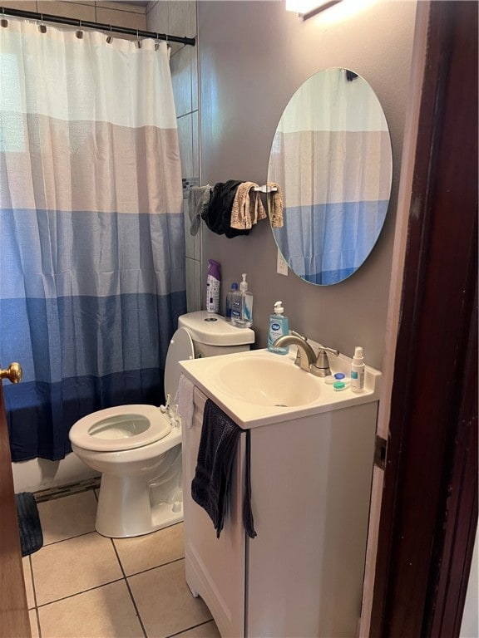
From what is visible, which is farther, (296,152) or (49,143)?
(49,143)

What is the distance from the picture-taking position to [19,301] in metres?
2.09

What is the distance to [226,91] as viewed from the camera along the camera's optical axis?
2.02m

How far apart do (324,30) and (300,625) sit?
182 cm

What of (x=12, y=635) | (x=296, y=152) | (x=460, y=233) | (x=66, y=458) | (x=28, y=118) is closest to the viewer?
(x=460, y=233)

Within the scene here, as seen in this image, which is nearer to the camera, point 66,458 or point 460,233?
point 460,233

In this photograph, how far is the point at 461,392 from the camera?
64cm

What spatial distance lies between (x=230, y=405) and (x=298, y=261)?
64 cm

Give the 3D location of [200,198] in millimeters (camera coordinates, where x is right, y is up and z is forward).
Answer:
(-175, 547, 2135)

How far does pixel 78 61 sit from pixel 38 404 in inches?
61.2

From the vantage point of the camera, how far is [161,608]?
1702mm

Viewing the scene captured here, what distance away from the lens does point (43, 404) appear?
88.9 inches

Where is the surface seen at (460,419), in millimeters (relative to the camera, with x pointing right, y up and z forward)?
(304, -138, 649)

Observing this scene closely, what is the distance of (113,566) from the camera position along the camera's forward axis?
1889 mm

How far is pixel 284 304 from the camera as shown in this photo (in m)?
1.81

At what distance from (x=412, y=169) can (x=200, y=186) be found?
69.4 inches

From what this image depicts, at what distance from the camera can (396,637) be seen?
81 centimetres

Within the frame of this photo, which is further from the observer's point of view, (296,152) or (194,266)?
(194,266)

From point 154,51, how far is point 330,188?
122cm

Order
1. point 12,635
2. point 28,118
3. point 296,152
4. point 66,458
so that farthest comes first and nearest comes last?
point 66,458 → point 28,118 → point 296,152 → point 12,635

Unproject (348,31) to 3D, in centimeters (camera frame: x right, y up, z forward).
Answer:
(32, 83, 137)

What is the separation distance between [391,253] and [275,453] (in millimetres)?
642

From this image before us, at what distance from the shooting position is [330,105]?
1465 mm
